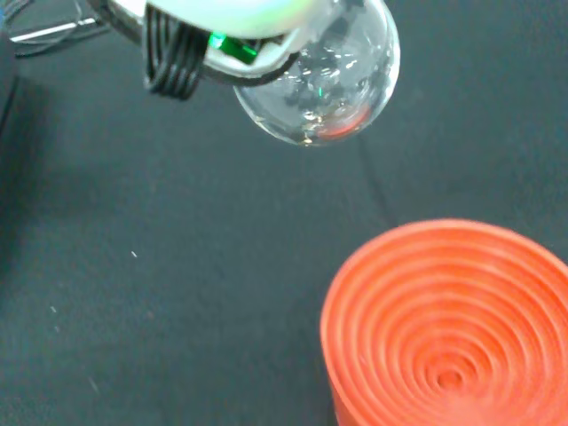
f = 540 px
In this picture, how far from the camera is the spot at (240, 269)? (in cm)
About 28.7cm.
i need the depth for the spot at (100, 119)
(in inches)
About 15.6in.
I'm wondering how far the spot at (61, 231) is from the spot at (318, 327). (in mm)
About 167mm.
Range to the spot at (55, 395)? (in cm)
About 25.0cm.
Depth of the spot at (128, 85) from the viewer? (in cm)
About 42.3cm.
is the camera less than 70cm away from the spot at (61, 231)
Yes.
